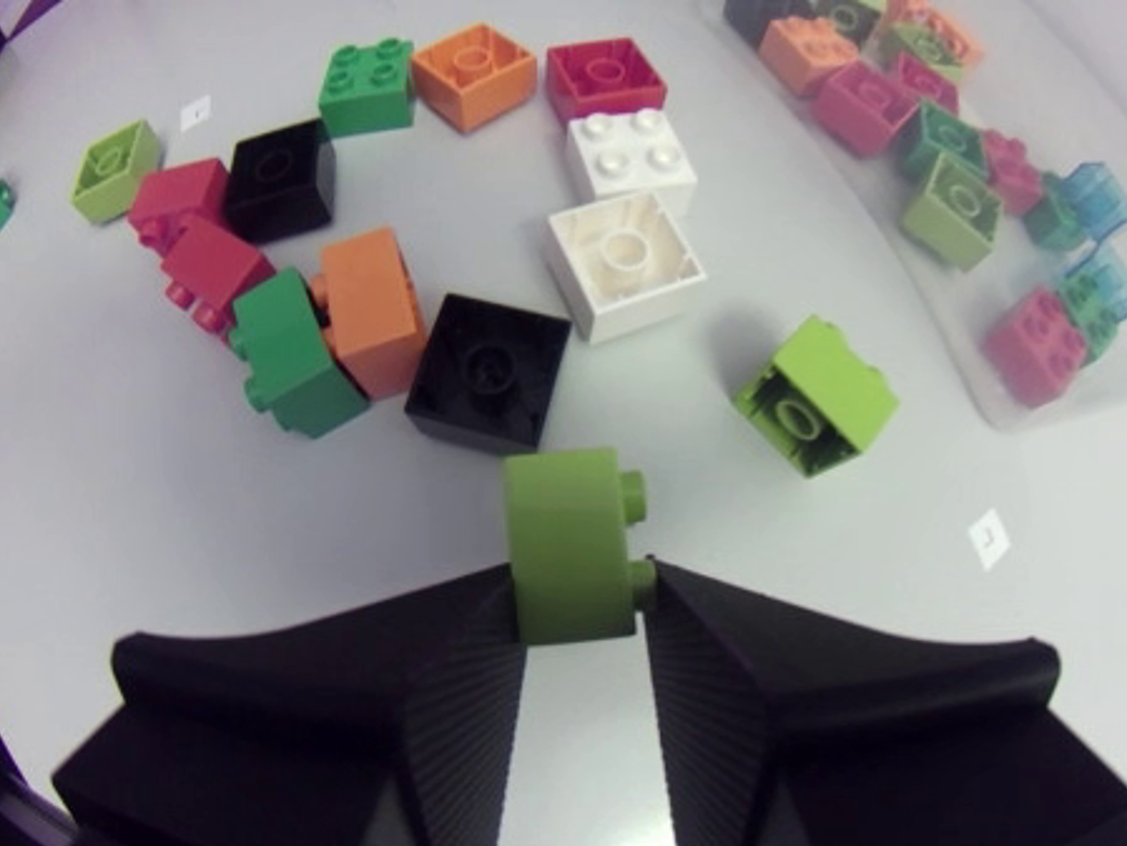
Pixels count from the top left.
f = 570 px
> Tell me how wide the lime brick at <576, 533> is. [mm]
19
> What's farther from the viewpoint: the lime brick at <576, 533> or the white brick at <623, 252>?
white brick
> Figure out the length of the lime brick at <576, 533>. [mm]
31
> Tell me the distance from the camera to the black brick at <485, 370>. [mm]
137
